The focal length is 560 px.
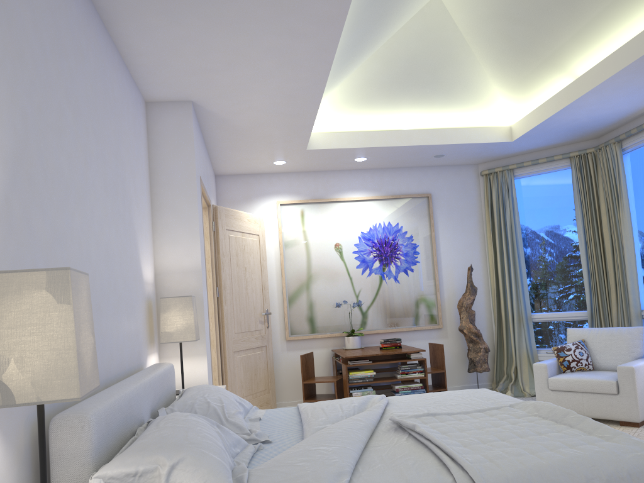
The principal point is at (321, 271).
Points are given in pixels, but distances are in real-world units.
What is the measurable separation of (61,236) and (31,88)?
0.48 m

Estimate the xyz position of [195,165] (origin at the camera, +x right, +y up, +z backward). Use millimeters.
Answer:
(-848, 715, -3747)

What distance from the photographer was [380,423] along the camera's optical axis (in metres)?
2.52

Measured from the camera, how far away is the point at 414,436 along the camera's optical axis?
2125 millimetres

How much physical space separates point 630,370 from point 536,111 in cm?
230

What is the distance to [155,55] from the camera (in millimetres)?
3056

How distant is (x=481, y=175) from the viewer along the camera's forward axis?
20.1 feet

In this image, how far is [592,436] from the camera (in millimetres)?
1973

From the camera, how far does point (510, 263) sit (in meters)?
5.89

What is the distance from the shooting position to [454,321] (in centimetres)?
602

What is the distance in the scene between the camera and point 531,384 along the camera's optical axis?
5.72m

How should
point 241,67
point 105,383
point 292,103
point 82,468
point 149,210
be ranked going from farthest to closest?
1. point 292,103
2. point 149,210
3. point 241,67
4. point 105,383
5. point 82,468

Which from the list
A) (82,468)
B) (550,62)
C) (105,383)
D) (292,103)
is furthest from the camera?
(550,62)

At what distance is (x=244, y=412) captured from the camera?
9.56 feet

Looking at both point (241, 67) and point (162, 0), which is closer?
point (162, 0)

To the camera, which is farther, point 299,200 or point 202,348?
point 299,200

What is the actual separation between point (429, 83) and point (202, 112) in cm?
215

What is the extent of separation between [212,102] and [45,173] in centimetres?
219

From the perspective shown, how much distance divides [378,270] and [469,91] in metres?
1.98

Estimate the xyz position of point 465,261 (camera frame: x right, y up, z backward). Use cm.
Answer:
(156, 11, -608)

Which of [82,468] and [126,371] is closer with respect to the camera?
[82,468]

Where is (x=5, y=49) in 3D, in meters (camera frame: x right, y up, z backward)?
(-0.88, 0.62, -1.55)

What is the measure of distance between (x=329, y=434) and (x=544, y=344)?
4301 millimetres
